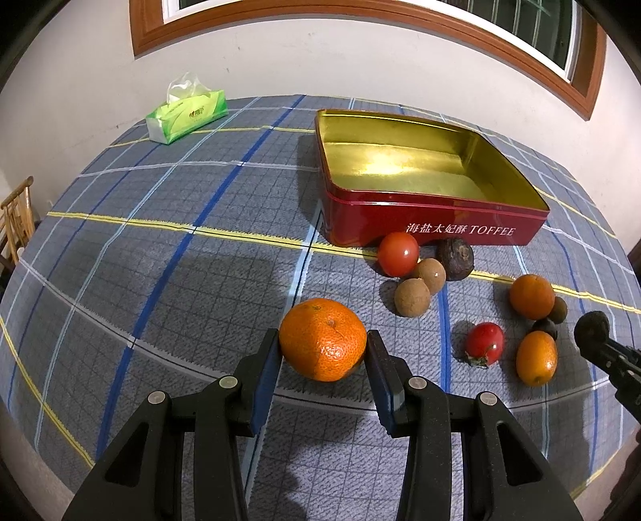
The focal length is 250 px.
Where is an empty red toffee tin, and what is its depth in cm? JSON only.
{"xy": [432, 217], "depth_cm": 16.4}
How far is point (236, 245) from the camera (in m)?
0.186
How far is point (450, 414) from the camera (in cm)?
6.3
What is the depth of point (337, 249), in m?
0.187
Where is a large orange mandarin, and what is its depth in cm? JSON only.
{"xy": [323, 339], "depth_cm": 9.8}
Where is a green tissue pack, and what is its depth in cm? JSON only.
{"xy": [186, 116], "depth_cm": 30.2}
